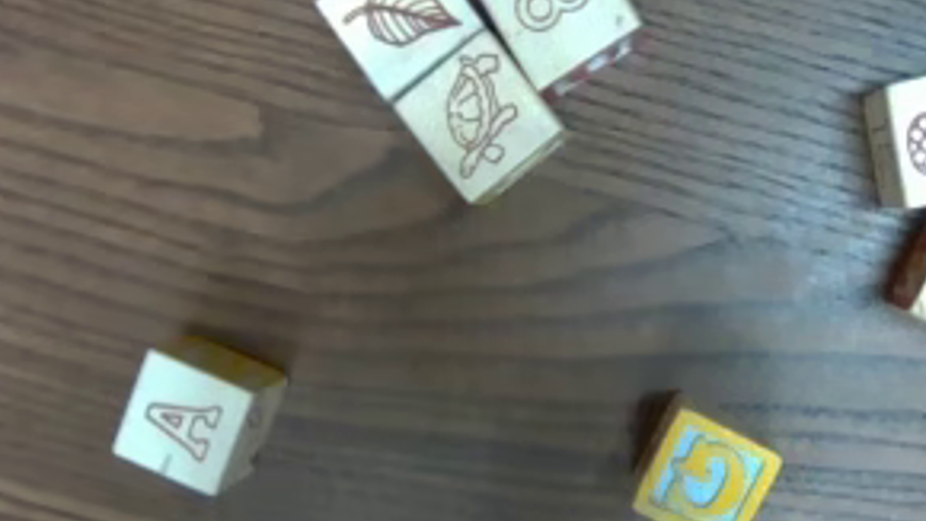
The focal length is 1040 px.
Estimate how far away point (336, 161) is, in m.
0.28
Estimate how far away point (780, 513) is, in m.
0.30
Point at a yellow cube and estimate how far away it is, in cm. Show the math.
Pixel: (707, 471)
Opposite edges: (653, 456), (758, 509)
Size in pixels = sqrt((758 - 653)**2 + (509 - 456)**2) = 118 px
Physical size ~ 3.0 cm
Depth = focal length * physical size / size in pixels = 1040 * 3.0 / 118 = 26.4 cm
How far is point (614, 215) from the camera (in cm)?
28.5
